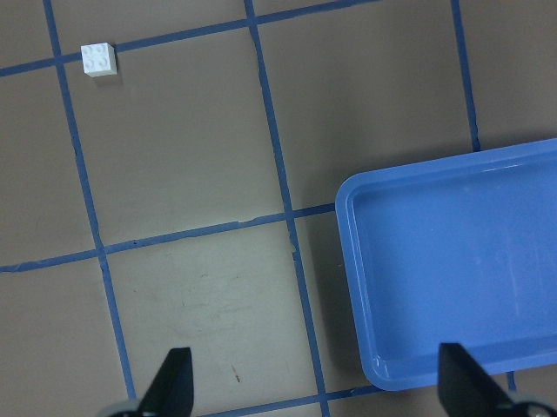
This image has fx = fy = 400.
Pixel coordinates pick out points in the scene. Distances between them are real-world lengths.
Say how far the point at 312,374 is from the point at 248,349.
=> About 3.4 inches.
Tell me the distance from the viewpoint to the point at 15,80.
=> About 19.5 inches.
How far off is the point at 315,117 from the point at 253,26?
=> About 5.2 inches.
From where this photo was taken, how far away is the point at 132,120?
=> About 19.5 inches.
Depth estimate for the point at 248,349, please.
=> About 20.2 inches.
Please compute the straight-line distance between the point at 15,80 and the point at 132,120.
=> About 6.0 inches.
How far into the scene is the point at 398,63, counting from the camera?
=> About 19.2 inches.
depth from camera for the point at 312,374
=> About 20.3 inches.
